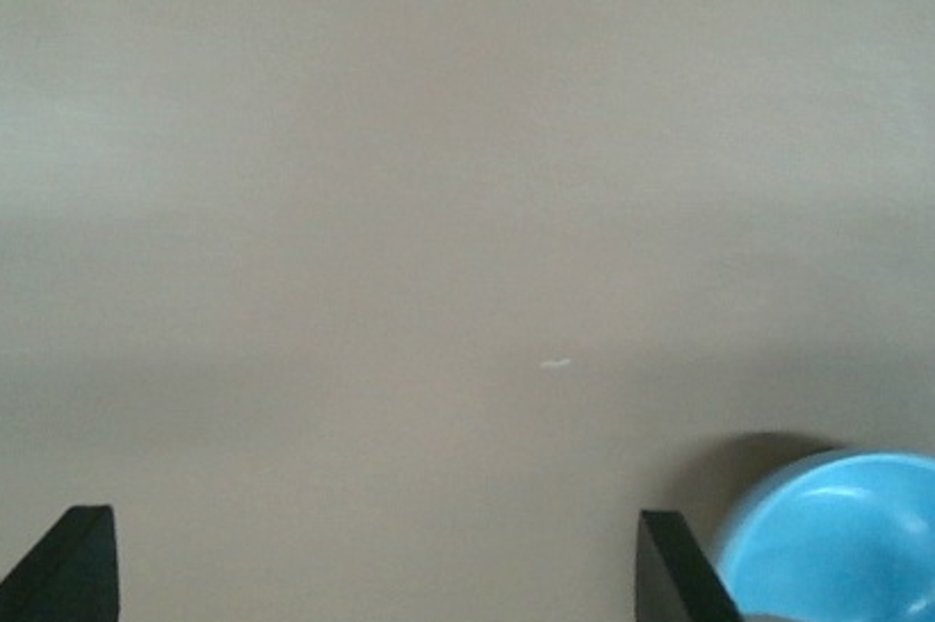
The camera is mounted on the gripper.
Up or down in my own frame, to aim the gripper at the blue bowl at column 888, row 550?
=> Shift down.
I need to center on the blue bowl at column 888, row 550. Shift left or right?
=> Right, judging by the image.
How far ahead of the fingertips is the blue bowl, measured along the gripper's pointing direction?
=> 0.221 m ahead.
